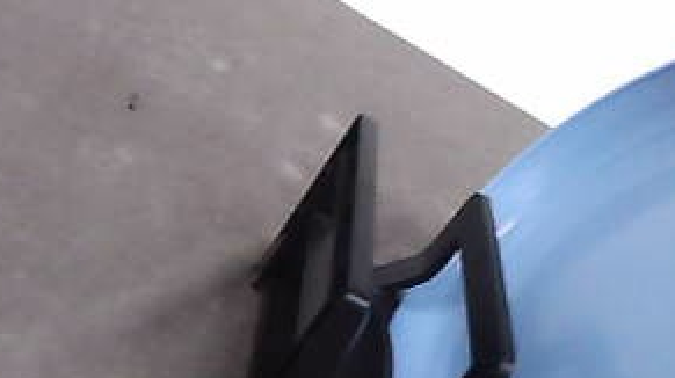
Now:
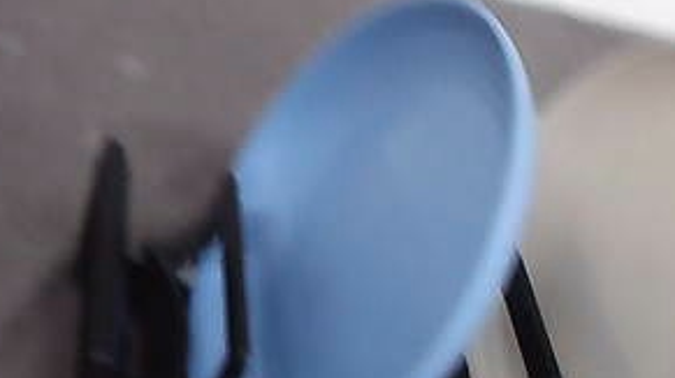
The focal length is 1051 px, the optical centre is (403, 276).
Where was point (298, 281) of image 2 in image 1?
[524, 341]
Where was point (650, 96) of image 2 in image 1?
out of view
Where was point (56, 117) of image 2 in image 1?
[254, 137]
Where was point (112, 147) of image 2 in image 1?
[367, 127]
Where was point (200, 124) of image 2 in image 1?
[391, 195]
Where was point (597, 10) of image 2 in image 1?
out of view
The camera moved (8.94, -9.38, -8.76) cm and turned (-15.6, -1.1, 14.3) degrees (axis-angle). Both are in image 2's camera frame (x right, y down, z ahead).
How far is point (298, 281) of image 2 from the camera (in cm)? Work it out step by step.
In image 1: (524, 341)
Lens distortion: small
Without the rotation = (524, 341) rotated by (15.6, 1.1, -14.3) degrees = (524, 18)
Parallax in y = 18 − 281 = -263 px
Pixels from centre = 18 − 276 = -258 px
Depth = (focal length × move down − pixels from centre × move ahead) / parallax = (1051 × (-9.38) − (-258) × (-8.76)) / (-263) = (-9858.38 − 2260.08) / (-263) = -12118.46 / (-263) = 46.1 cm
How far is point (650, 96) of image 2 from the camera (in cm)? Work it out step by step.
In image 1: out of view, so can't triangulate
Estimated depth ≈ 48.1 cm
